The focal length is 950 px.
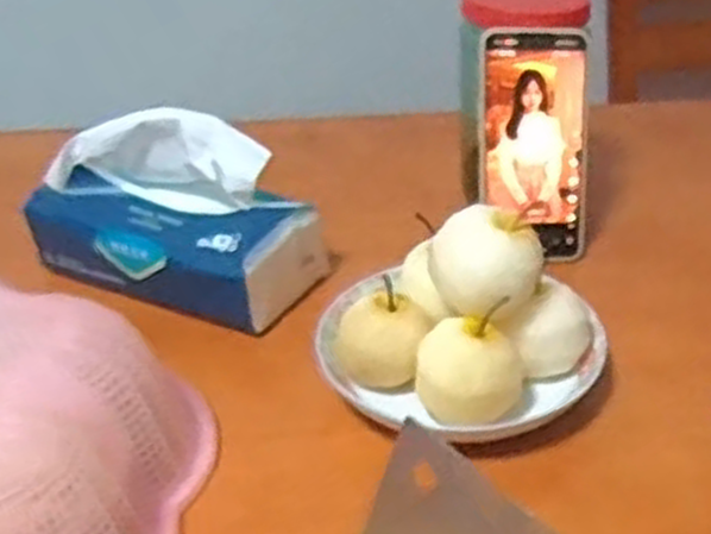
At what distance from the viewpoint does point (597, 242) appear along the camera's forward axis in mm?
723

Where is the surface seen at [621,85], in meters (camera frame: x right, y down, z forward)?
(0.427, -0.291, 1.500)

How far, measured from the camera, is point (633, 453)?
0.52m

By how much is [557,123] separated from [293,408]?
0.901 ft

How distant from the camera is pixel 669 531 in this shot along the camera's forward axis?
46.9 cm

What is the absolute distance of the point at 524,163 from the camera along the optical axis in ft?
2.22

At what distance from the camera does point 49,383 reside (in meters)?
0.47

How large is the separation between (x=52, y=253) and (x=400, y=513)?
17.17 inches

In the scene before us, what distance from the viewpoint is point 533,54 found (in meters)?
0.66

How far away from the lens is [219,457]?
21.35 inches

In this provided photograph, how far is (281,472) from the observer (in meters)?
0.52

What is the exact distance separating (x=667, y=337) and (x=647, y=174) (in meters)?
0.24

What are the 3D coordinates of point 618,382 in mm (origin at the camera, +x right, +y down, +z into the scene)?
(164, 72, 572)

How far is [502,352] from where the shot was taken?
52.1cm

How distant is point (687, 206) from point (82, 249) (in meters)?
0.46

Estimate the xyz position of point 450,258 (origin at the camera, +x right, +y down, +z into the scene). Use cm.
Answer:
(5.4, -0.4, 52.8)
